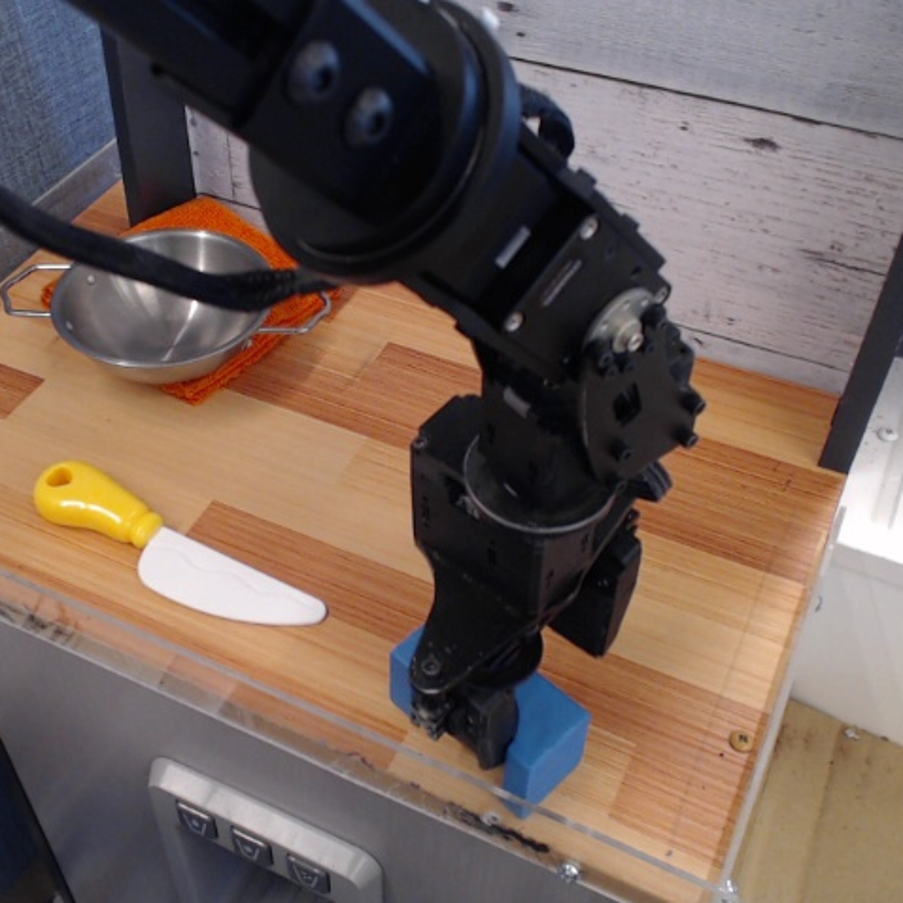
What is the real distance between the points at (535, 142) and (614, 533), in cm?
18.0
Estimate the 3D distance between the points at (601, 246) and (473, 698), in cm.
14.9
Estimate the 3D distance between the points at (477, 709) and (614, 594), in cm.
6.7
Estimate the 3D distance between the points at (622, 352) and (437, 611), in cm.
11.1
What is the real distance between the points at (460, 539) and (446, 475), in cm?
2.5
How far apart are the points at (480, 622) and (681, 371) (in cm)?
9.1
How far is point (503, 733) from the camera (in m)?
0.340
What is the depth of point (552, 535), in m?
0.289
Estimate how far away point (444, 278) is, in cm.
20.8
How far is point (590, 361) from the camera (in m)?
0.238
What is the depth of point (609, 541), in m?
0.355
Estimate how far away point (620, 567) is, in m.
0.353
